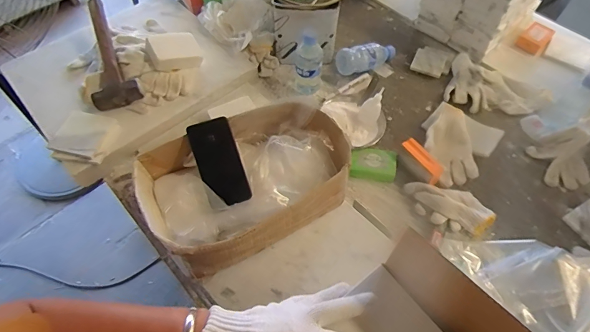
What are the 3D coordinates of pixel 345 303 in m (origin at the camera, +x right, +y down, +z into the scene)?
(0.055, 0.150, 0.402)

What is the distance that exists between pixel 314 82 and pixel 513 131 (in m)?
0.465

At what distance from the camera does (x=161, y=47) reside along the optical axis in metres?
0.814

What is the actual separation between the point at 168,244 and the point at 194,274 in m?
0.091

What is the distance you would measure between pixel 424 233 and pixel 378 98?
0.941ft

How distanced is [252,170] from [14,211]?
4.275 feet

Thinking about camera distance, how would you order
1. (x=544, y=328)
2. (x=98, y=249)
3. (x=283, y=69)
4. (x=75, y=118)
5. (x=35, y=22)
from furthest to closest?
(x=35, y=22)
(x=98, y=249)
(x=283, y=69)
(x=75, y=118)
(x=544, y=328)

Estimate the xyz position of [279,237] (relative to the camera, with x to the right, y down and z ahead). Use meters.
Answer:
(-0.028, 0.128, 0.660)

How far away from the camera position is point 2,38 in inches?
68.50

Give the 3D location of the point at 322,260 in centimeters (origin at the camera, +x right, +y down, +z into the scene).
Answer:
(5.1, 17.7, 69.0)

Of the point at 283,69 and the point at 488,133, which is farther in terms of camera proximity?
the point at 283,69

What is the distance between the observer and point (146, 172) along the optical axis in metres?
0.664

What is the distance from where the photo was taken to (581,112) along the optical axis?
773mm

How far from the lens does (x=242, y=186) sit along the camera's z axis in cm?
67.3

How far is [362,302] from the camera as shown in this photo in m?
0.404

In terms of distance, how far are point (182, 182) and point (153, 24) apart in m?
0.489

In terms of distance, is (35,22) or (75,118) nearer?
(75,118)

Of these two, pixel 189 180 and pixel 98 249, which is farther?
pixel 98 249

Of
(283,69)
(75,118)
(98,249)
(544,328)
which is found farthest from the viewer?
(98,249)

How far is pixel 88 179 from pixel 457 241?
28.37 inches

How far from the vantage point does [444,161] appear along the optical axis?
77.0 cm

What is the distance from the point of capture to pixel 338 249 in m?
0.699

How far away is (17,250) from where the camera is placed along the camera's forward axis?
142.4cm
